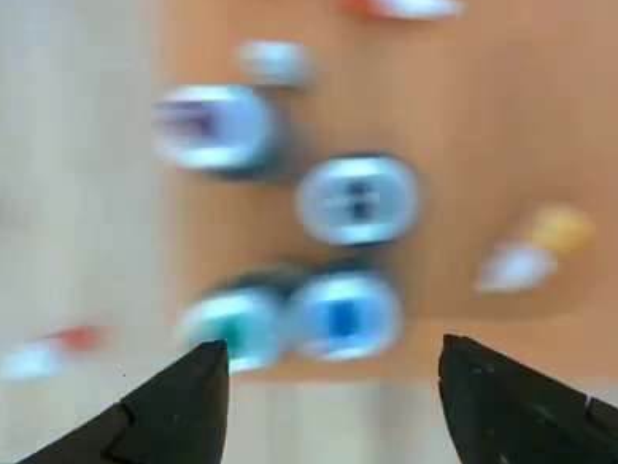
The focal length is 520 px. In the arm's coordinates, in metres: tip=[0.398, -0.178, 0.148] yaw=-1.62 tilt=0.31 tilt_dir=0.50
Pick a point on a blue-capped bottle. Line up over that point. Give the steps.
Blue-capped bottle: pixel (345, 313)
Going straight down, the gripper lands at: (344, 300)
Gap right in the picture ≈ 0.001 m
Gap up in the picture ≈ -0.004 m
Picture right, in the arm's axes = (cos(yaw), sin(yaw)) = (cos(-1.62), sin(-1.62)) = (-0.049, -0.999)
Picture up, in the arm's axes = (-sin(yaw), cos(yaw)) = (0.999, -0.049)
Move = gap right × picture right + gap up × picture up = 0.001 × (-0.049, -0.999) + (-0.004) × (0.999, -0.049) = (-0.004, -0.001) m
Target = tip + move = (0.398, -0.178) + (-0.004, -0.001) = (0.394, -0.179) m
Distance to move = √((-0.004)² + (-0.001)²) = 0.004 m
Lined up to begin with (within 0.02 m)? 0.004 < 0.02, so yes
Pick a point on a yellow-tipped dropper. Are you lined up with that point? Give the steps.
Yellow-tipped dropper: pixel (533, 237)
Going straight down, the gripper lands at: (344, 300)
Gap right in the picture ≈ 0.083 m
Gap up in the picture ≈ 0.018 m
Picture right, in the arm's axes = (cos(yaw), sin(yaw)) = (cos(-1.62), sin(-1.62)) = (-0.049, -0.999)
Picture up, in the arm's axes = (-sin(yaw), cos(yaw)) = (0.999, -0.049)
Move = gap right × picture right + gap up × picture up = 0.083 × (-0.049, -0.999) + 0.018 × (0.999, -0.049) = (0.014, -0.084) m
Target = tip + move = (0.398, -0.178) + (0.014, -0.084) = (0.412, -0.262) m
Distance to move = √(0.014² + (-0.084)²) = 0.085 m
Lined up (within 0.02 m)? 0.085 ≥ 0.02, so no
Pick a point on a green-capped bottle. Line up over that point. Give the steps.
Green-capped bottle: pixel (235, 323)
Going straight down, the gripper lands at: (344, 300)
Gap right in the picture ≈ -0.036 m
Gap up in the picture ≈ -0.008 m
Picture right, in the arm's axes = (cos(yaw), sin(yaw)) = (cos(-1.62), sin(-1.62)) = (-0.049, -0.999)
Picture up, in the arm's axes = (-sin(yaw), cos(yaw)) = (0.999, -0.049)
Move = gap right × picture right + gap up × picture up = -0.036 × (-0.049, -0.999) + (-0.008) × (0.999, -0.049) = (-0.006, 0.036) m
Target = tip + move = (0.398, -0.178) + (-0.006, 0.036) = (0.392, -0.142) m
Distance to move = √((-0.006)² + 0.036²) = 0.036 m
Lined up to begin with (within 0.02 m)? 0.036 ≥ 0.02, so no
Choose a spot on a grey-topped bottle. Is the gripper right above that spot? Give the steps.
Grey-topped bottle: pixel (358, 197)
Going straight down, the gripper lands at: (344, 300)
Gap right in the picture ≈ 0.003 m
Gap up in the picture ≈ 0.037 m
Picture right, in the arm's axes = (cos(yaw), sin(yaw)) = (cos(-1.62), sin(-1.62)) = (-0.049, -0.999)
Picture up, in the arm's axes = (-sin(yaw), cos(yaw)) = (0.999, -0.049)
Move = gap right × picture right + gap up × picture up = 0.003 × (-0.049, -0.999) + 0.037 × (0.999, -0.049) = (0.037, -0.005) m
Target = tip + move = (0.398, -0.178) + (0.037, -0.005) = (0.435, -0.183) m
Distance to move = √(0.037² + (-0.005)²) = 0.037 m
Lined up (within 0.02 m)? 0.037 ≥ 0.02, so no
